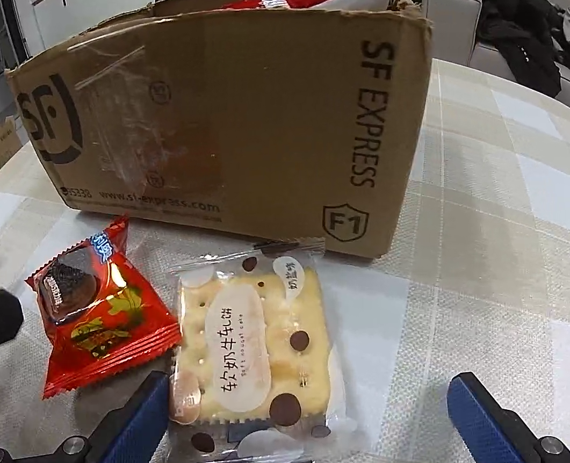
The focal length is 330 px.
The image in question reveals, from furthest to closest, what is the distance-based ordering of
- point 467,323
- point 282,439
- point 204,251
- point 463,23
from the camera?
point 463,23 > point 204,251 > point 467,323 > point 282,439

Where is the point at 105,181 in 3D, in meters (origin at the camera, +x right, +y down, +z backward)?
(-0.094, -0.029, -0.154)

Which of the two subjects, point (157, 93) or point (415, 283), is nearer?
point (157, 93)

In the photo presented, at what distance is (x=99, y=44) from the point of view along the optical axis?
0.097 metres

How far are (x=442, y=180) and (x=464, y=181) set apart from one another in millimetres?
17

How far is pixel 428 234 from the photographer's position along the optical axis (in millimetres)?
163

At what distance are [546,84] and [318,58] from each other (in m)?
1.304

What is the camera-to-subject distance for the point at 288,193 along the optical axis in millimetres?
129

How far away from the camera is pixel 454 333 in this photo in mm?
124

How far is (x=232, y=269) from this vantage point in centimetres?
13.6

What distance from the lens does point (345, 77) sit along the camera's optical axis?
89 mm

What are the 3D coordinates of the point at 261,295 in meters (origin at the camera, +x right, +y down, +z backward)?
(-0.009, 0.025, -0.126)

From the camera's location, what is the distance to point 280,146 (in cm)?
11.3

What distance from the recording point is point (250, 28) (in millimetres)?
85

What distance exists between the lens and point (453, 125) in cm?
24.6

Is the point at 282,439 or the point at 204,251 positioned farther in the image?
the point at 204,251

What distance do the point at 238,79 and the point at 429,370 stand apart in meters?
0.127

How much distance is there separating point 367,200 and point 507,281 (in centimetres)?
9.1

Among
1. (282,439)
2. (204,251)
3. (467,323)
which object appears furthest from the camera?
(204,251)

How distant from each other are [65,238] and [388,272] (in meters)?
0.197

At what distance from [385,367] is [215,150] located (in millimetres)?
107

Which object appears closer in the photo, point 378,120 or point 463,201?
point 378,120

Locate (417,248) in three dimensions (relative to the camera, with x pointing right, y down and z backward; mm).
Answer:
(66, 7, -157)
